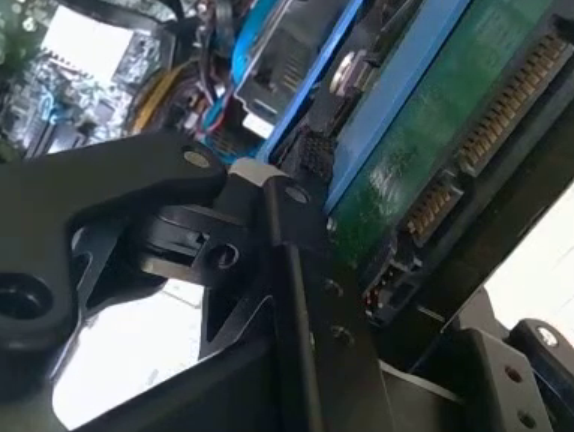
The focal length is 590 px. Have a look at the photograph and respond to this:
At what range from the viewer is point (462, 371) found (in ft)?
0.322

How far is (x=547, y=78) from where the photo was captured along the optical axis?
0.285 feet

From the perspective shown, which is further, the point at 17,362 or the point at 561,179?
the point at 561,179

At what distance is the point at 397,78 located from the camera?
12.3cm

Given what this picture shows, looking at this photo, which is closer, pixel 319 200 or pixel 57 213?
pixel 57 213

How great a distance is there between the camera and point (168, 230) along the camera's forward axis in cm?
10.4

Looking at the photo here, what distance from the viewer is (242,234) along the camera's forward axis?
107 mm

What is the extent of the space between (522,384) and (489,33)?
59mm

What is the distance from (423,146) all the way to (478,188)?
1.5 centimetres

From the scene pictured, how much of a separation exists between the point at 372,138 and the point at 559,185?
0.140ft

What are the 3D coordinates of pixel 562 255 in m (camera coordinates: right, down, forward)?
(0.231, 0.033, 0.480)

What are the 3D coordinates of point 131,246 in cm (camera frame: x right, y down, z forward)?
(-2.7, 0.5, 10.4)

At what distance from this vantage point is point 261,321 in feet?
0.300

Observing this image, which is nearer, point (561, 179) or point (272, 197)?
point (561, 179)

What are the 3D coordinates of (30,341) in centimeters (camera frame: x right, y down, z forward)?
(-2.7, 1.3, 6.4)

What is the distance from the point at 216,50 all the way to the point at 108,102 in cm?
12.6

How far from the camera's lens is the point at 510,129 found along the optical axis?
91 millimetres

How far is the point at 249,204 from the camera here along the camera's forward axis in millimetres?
113

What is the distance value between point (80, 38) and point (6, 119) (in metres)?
0.085

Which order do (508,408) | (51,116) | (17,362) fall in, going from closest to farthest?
1. (17,362)
2. (508,408)
3. (51,116)

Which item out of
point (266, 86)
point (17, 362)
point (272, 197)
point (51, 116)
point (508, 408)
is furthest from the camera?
point (51, 116)

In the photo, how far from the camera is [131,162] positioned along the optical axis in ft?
0.325

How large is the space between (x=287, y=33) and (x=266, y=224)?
0.156 meters
